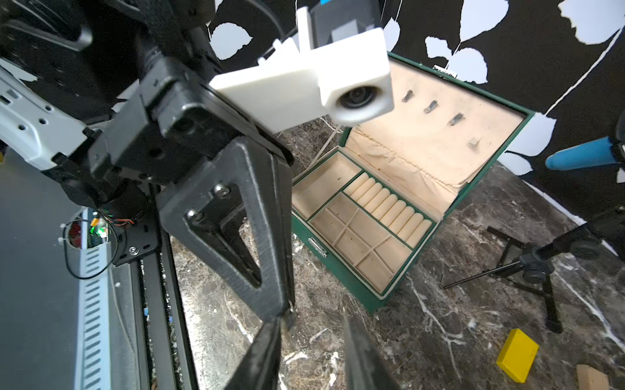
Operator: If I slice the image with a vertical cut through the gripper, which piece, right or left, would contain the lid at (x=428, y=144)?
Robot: right
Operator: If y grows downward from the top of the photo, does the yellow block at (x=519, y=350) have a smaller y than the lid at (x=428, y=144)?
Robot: no
